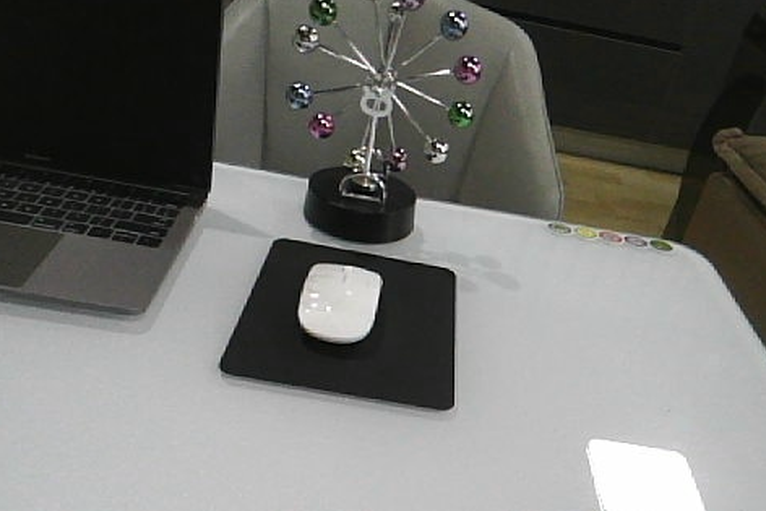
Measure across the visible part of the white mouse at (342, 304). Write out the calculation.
Real span ~ 5.7 cm
Edges: (300, 295), (375, 311)
Span in pixels = sqrt((375 - 300)**2 + (311 - 295)**2) = 77 px
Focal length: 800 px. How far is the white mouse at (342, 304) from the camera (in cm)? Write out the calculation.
Distance = focal length * real span / span in pixels = 800 * 5.7 / 77 = 59.2 cm
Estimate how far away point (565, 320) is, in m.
0.691
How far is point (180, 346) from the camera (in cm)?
55.8
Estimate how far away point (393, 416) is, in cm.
53.9
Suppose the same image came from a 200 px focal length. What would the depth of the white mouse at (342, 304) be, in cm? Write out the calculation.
Distance = focal length * real span / span in pixels = 200 * 5.7 / 77 = 14.8 cm
